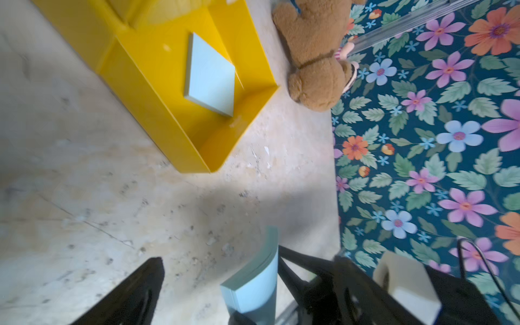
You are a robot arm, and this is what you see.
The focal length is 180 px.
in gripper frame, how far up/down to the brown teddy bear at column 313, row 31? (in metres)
0.15 m up
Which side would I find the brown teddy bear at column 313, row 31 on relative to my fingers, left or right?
Right
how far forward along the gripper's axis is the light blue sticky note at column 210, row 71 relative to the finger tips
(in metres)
About 0.21 m
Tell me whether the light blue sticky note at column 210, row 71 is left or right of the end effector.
Left
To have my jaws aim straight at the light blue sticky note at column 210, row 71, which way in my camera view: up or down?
Up
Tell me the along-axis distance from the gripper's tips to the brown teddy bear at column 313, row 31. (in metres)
About 0.39 m
